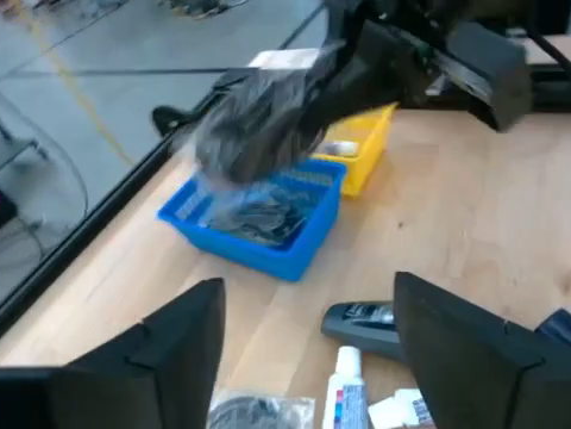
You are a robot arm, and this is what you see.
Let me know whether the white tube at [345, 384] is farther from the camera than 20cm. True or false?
True
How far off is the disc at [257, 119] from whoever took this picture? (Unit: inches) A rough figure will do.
Around 9in
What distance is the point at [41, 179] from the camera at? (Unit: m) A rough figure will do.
Around 2.46m
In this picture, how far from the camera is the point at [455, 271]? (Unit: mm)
Around 320mm
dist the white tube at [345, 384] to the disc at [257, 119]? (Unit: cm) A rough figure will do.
Around 18cm
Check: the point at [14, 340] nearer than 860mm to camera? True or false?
True
